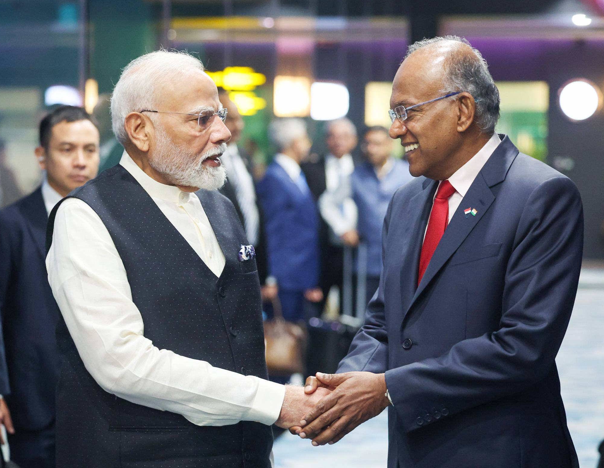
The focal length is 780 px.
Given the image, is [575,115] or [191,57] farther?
[575,115]

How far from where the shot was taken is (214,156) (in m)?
2.11

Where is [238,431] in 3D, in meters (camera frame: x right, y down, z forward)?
(-0.16, 0.50, 1.98)

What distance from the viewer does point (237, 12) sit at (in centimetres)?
680

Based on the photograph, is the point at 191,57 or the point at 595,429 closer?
the point at 191,57

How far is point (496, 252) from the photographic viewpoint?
1.82 meters

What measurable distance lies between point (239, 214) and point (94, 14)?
4.47ft

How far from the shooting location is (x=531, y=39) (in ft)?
51.1

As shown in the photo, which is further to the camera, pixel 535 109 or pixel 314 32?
pixel 535 109

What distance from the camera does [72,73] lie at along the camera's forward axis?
4074 millimetres

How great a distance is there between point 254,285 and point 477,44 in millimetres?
14700

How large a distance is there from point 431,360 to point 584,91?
14.7 m

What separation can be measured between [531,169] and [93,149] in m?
1.92

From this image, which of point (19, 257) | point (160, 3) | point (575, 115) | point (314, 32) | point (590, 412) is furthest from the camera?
point (575, 115)

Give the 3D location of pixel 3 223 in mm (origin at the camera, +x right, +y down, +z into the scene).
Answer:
(-1126, -39, 2963)

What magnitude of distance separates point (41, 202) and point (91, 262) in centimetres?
131

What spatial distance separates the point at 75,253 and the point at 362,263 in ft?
15.7

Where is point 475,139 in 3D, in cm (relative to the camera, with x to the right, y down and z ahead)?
(44, -24, 199)

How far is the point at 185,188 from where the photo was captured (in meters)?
2.09

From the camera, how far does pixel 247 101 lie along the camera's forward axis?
697 cm

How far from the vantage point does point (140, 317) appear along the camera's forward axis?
1.86 m

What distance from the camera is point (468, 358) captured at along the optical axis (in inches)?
70.2

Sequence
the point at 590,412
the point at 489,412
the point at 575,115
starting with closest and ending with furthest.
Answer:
the point at 489,412 < the point at 590,412 < the point at 575,115
